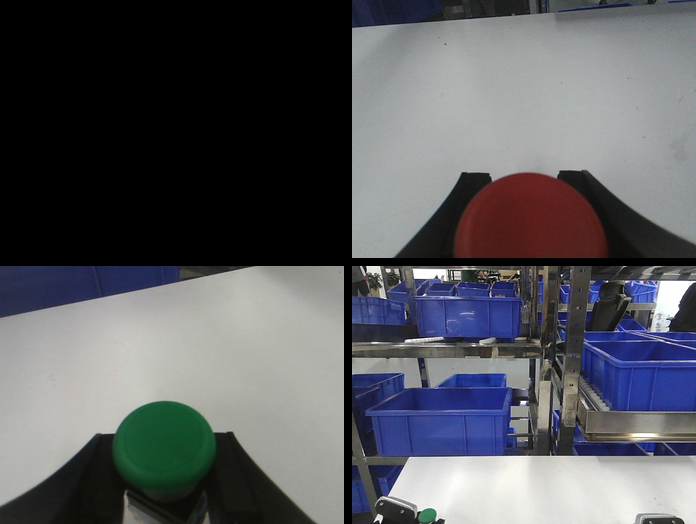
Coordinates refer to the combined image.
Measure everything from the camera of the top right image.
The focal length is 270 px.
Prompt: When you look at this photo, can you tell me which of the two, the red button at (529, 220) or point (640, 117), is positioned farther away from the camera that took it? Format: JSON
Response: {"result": "point (640, 117)"}

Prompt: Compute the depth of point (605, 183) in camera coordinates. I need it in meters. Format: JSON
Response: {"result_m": 0.149}

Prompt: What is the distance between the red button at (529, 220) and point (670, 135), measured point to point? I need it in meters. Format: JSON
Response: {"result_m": 0.131}

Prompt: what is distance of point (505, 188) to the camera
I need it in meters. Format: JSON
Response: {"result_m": 0.085}

